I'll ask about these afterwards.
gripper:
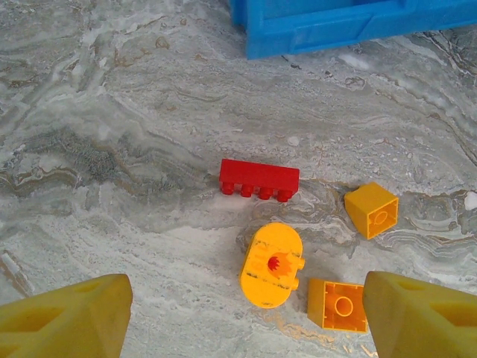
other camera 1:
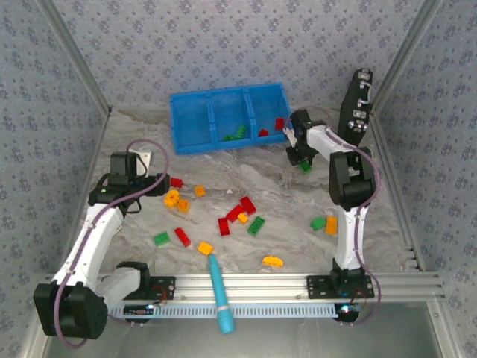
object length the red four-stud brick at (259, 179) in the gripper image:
6.4 cm
